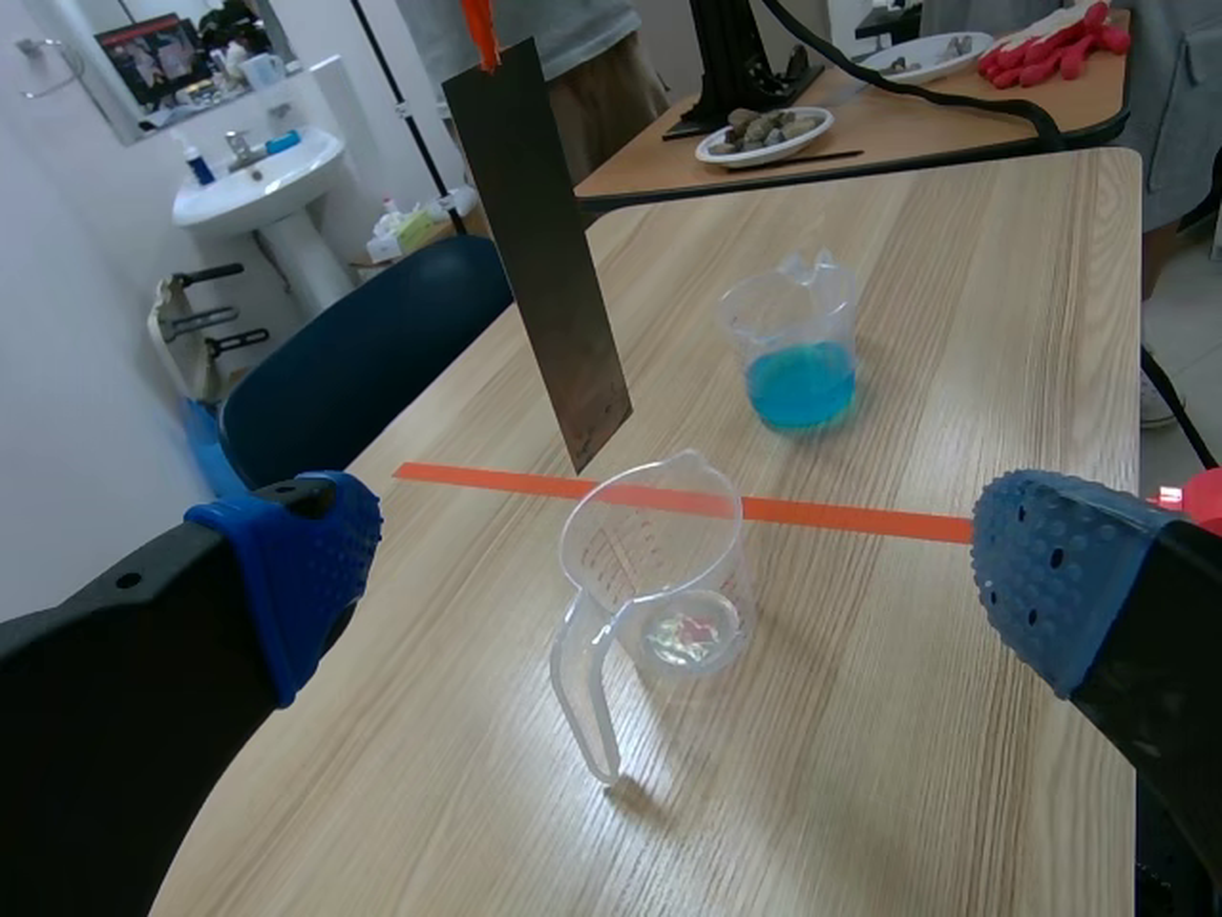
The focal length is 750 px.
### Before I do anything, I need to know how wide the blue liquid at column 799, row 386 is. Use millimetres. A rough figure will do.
72 mm

